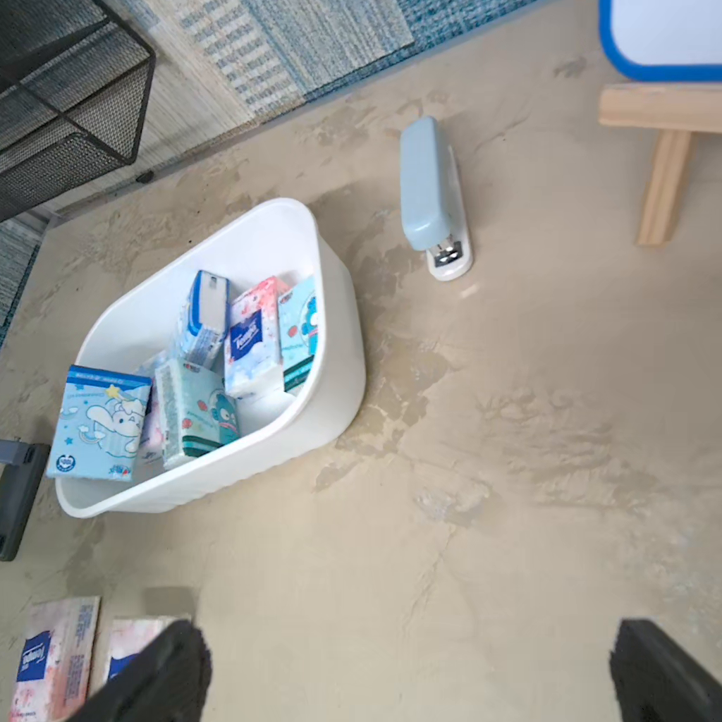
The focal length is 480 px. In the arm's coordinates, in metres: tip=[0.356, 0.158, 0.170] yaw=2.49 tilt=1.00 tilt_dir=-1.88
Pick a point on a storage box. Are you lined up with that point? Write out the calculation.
Storage box: pixel (337, 370)
Where the gripper would land if lowered vertically: (565, 638)
Gap right in the picture ≈ -0.106 m
Gap up in the picture ≈ 0.131 m
Picture right, in the arm's axes = (cos(yaw), sin(yaw)) = (cos(2.49), sin(2.49)) = (-0.795, 0.606)
Picture up, in the arm's axes = (-sin(yaw), cos(yaw)) = (-0.606, -0.795)
Move = gap right × picture right + gap up × picture up = -0.106 × (-0.795, 0.606) + 0.131 × (-0.606, -0.795) = (0.005, -0.168) m
Goal = tip + move = (0.356, 0.158) + (0.005, -0.168) = (0.361, -0.010) m
Distance to move = √(0.005² + (-0.168)²) = 0.168 m
Lined up (within 0.02 m)? 0.168 ≥ 0.02, so no
